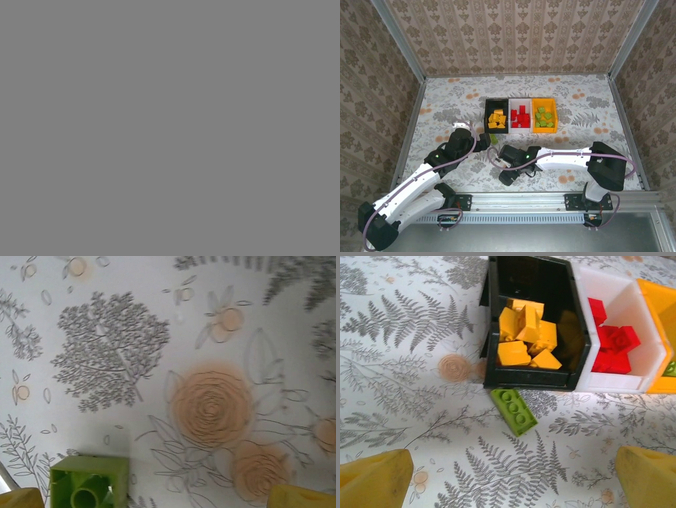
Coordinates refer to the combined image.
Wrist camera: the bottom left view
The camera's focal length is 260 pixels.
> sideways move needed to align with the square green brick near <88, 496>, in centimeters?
Left: 3.2 cm
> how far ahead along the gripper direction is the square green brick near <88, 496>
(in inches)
1.0 in
